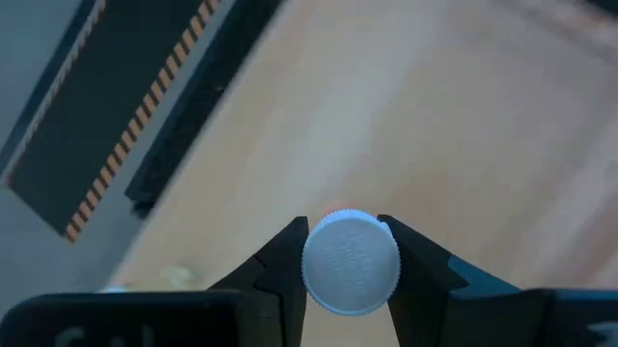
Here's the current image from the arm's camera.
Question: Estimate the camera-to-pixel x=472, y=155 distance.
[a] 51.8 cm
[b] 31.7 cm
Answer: b

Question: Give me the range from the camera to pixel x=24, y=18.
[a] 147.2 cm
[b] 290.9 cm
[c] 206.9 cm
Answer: a

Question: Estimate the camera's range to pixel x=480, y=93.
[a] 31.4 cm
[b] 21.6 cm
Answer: a

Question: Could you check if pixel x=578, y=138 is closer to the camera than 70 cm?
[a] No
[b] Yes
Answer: b

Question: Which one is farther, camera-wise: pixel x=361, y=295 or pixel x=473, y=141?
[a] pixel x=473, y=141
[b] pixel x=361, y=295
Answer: a

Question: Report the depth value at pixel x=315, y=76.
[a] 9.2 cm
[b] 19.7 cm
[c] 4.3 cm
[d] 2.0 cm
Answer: b

